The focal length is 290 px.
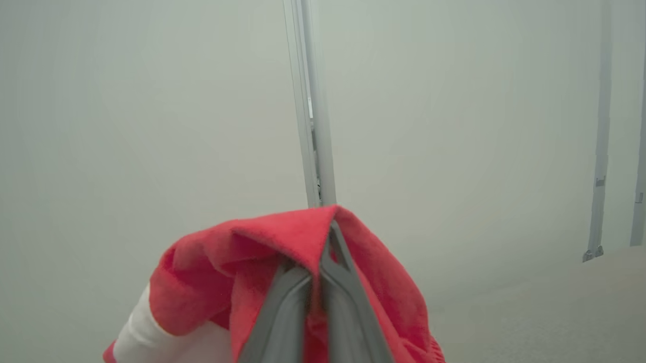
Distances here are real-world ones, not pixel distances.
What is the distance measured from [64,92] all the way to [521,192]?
116.8 cm

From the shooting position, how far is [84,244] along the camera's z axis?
561 mm

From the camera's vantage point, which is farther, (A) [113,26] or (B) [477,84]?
(B) [477,84]

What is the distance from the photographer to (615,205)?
991 mm

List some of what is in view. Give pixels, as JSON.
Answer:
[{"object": "red-and-white garment", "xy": [219, 296]}]

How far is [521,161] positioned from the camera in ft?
2.850

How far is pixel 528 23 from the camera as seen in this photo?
79.8 cm

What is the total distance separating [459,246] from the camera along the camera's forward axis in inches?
33.86

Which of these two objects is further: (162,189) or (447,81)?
(447,81)

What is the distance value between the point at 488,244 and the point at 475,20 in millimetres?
628

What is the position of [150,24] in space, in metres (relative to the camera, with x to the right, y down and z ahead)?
(-0.335, -0.304, 0.561)

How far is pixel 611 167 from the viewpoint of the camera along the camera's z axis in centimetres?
97.4

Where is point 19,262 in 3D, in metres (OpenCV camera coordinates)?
(-0.607, 0.161, 0.525)

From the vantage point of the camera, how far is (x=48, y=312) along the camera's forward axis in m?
0.547

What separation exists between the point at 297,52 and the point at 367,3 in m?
0.196

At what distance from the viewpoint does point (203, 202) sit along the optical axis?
2.067 feet

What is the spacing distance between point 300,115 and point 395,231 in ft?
1.322

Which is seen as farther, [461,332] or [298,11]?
[298,11]
